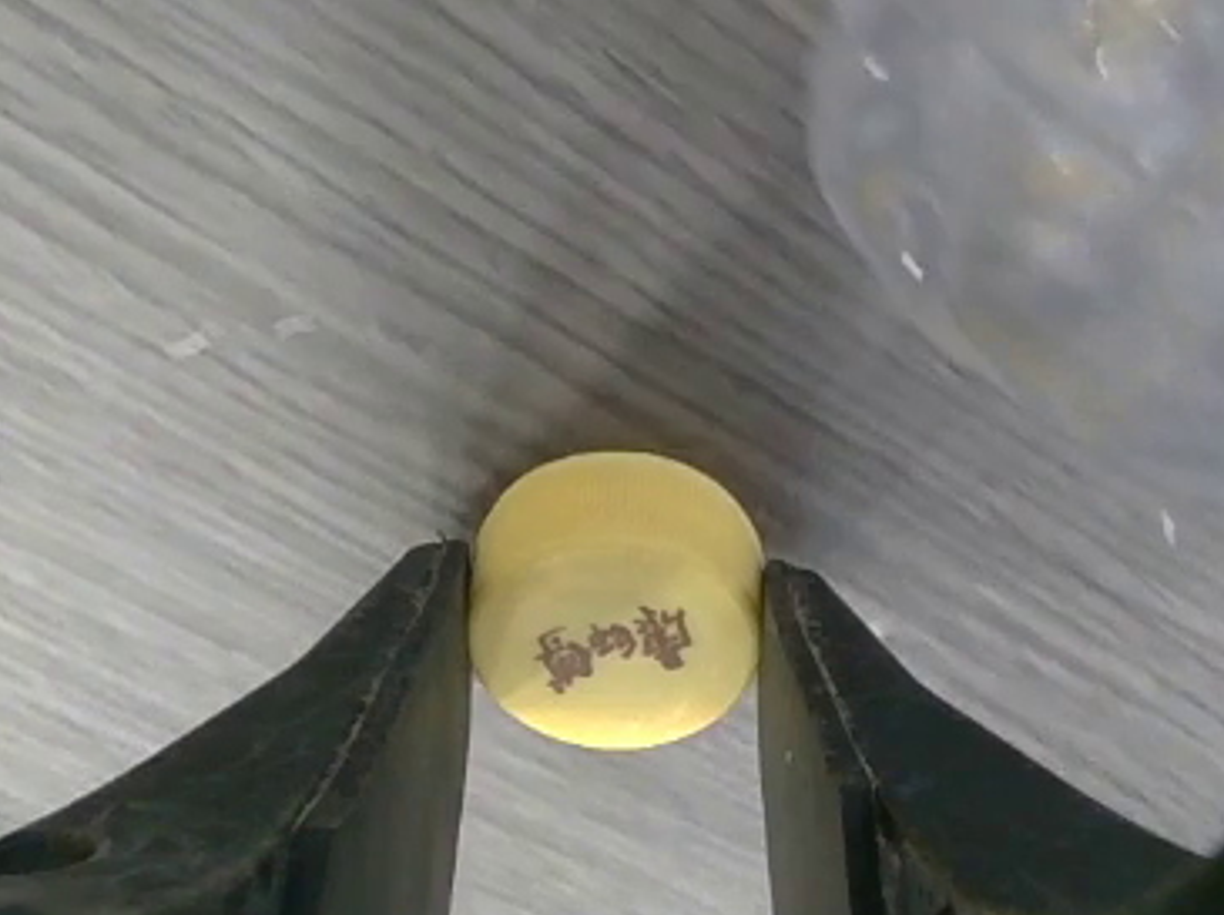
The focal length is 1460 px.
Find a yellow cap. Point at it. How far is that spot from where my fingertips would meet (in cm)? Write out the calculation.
Where the fingertips would meet: at (611, 591), depth ≈ 14.9 cm
Yellow cap: at (622, 601), depth ≈ 13.5 cm
Forward = object depth - fingertip depth = 13.5 - 14.9 = -1.4 cm
Right of the fingertips ≈ 0.1 cm
Down from the fingertips ≈ -0.1 cm
Distance = sqrt(forward^2 + right^2 + down^2) = sqrt((-1.4)^2 + 0.1^2 + (-0.1)^2) = 1.4 cm
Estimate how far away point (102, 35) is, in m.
0.124
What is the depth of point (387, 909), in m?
0.101
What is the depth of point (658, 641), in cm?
13.7
